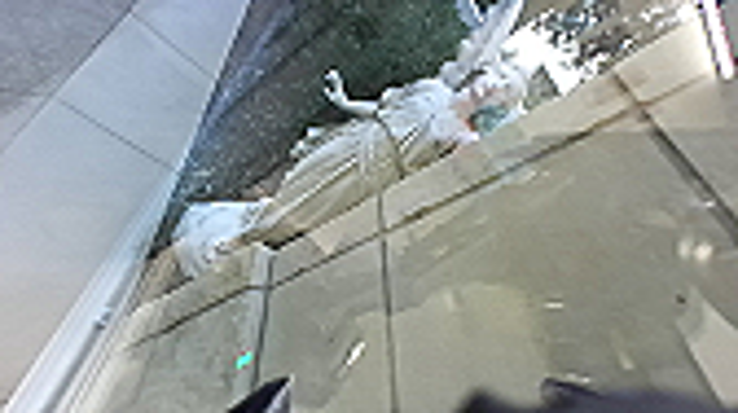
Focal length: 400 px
Comparing point (x=661, y=120) with the person at (x=353, y=164), the nearer to the camera is point (x=661, y=120).
From the viewpoint of this photo, point (x=147, y=142) is 137 centimetres away.
Ranking point (x=687, y=155) and point (x=129, y=270) by depth, the farther comes out as point (x=129, y=270).
Straight-line distance, the person at (x=353, y=164) to point (x=533, y=164): 51 centimetres.
Point (x=533, y=164) and point (x=59, y=129) differ in depth, and the closer of them is point (x=533, y=164).
Point (x=235, y=221) is at a depth of 119 centimetres.
Point (x=687, y=155) lies at a distance from point (x=661, y=120) of about 6 centimetres.
